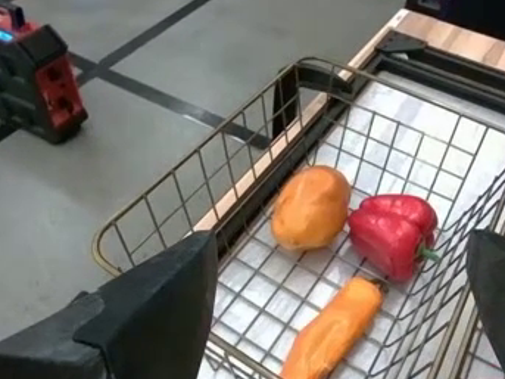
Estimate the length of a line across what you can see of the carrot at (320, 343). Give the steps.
Actual size: about 3.7 cm
Endpoints: (302, 328), (340, 360)
Size in the image = sqrt((340 - 302)^2 + (360 - 328)^2) = 50 px
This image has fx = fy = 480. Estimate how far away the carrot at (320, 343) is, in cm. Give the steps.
Distance = focal length * actual size / size in the image = 480 * 3.7 / 50 = 35.5 cm
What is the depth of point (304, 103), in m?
0.603
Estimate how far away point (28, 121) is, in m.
1.659
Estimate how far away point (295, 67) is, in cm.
59.0
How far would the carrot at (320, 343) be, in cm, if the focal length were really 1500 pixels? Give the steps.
Distance = focal length * actual size / size in the image = 1500 * 3.7 / 50 = 111.0 cm
